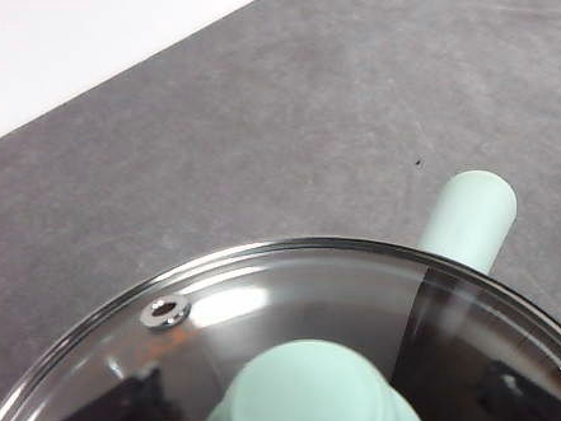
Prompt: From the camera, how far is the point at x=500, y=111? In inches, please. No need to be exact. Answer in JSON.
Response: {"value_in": 19}

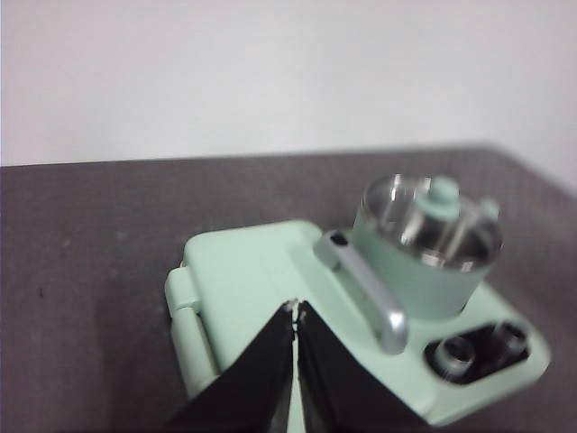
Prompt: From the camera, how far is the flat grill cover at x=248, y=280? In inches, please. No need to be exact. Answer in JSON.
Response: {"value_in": 16}

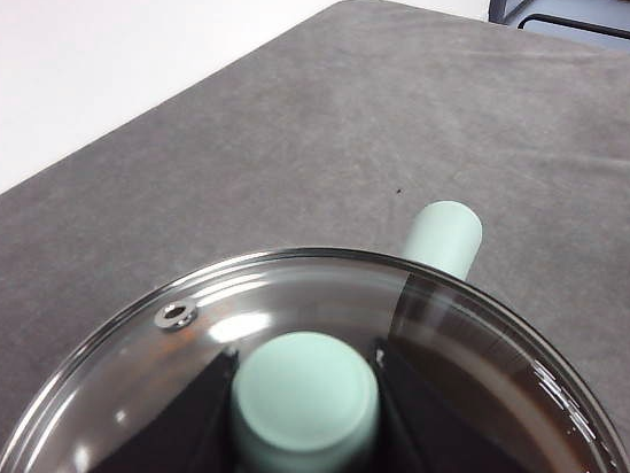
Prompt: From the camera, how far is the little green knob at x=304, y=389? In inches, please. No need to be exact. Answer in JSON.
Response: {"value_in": 4}

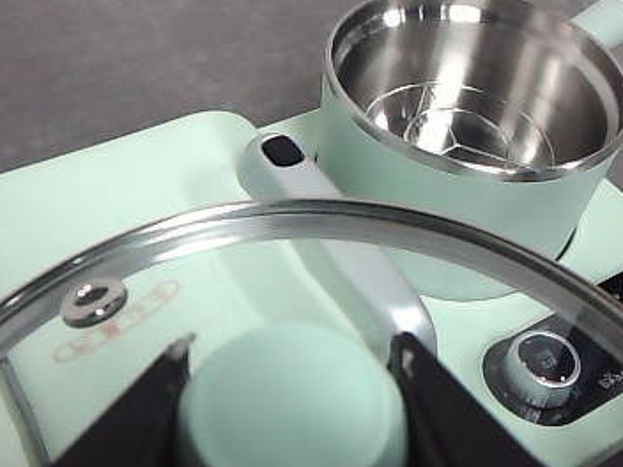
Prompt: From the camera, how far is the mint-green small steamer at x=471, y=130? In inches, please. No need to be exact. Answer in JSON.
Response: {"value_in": 19}

